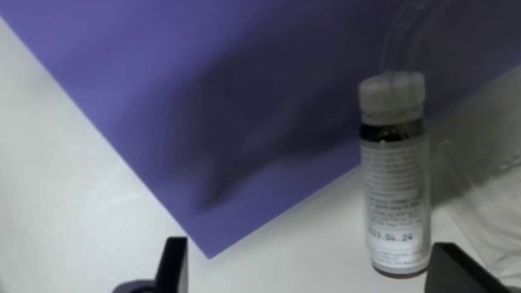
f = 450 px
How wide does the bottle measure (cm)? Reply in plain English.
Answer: Just about 2.4 cm.
